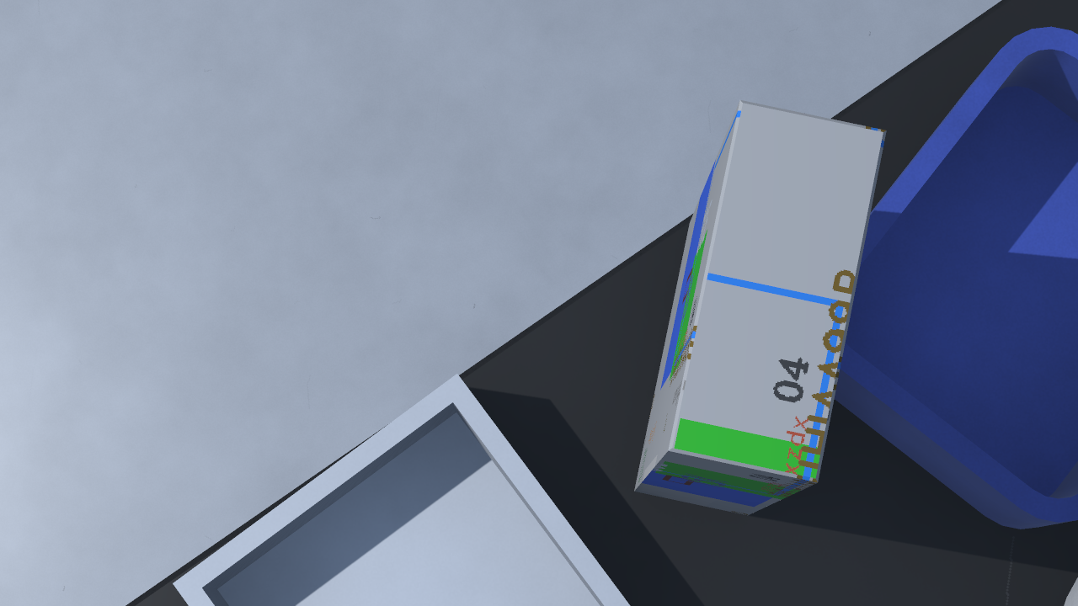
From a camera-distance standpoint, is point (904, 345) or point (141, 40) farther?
point (141, 40)

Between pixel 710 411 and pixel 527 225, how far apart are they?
839 millimetres

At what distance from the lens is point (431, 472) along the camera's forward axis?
70.9cm

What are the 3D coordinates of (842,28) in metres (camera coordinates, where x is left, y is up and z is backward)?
(-0.188, 0.171, -1.393)

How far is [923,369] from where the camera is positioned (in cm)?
71.5

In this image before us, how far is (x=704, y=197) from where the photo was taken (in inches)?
25.40

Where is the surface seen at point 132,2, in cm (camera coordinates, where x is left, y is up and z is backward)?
(25.2, 18.6, -139.3)

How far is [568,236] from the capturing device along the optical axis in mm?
1374

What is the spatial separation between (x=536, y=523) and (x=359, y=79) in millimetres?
719

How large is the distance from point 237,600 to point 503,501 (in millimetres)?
89

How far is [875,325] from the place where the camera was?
716mm

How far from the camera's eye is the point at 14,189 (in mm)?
1376

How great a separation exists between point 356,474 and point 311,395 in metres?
0.687

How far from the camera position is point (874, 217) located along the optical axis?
26.49 inches

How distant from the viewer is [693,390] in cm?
54.1

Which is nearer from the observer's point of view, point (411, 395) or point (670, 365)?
point (670, 365)

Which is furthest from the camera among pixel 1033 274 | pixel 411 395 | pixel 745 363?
pixel 411 395
